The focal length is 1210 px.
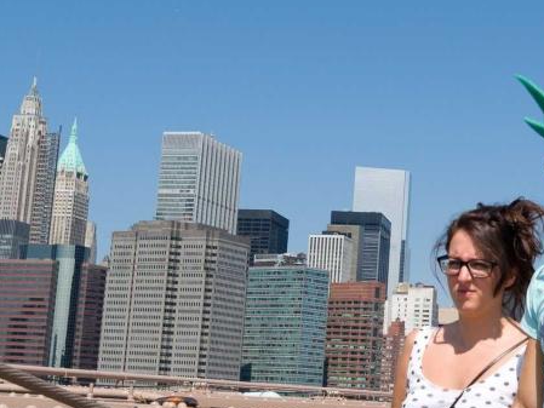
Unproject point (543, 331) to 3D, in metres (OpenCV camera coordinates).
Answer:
(0.79, 0.37, 3.47)

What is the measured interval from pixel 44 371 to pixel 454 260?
10.0m

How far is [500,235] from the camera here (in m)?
4.27

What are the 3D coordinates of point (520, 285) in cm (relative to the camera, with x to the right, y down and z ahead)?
(90, 30, 434)

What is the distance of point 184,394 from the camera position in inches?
842

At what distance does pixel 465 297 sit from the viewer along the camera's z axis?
4.23 m

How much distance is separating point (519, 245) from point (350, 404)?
21899mm

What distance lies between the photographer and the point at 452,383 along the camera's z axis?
13.8ft

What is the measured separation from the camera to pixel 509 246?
426 cm

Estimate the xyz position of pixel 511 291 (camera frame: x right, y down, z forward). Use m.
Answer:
(0.87, 0.32, 4.34)

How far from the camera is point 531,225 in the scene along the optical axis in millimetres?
4312

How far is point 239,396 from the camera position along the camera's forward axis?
2247 cm

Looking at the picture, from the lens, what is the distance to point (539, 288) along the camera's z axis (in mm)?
3598

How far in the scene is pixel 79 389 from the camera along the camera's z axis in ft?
56.2
